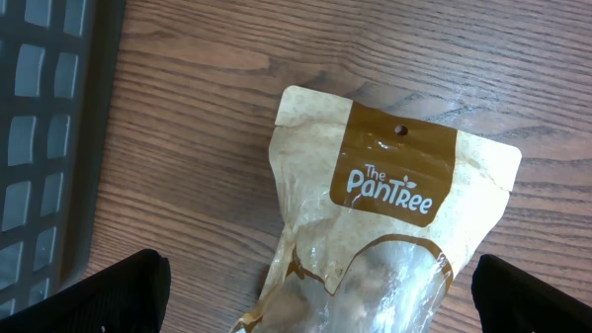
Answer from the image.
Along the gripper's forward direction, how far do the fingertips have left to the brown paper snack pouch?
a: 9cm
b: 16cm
a
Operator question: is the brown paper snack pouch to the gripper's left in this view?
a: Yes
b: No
b
